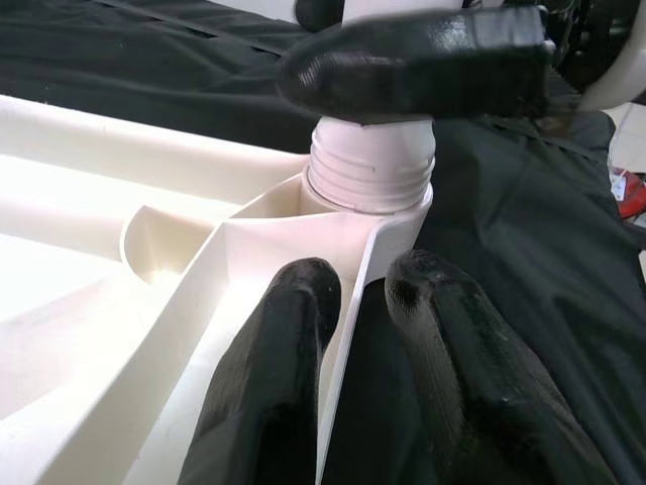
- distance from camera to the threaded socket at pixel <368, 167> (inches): 6.0
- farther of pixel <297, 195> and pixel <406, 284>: pixel <297, 195>
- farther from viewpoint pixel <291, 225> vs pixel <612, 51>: pixel <291, 225>
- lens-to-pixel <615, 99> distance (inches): 4.6
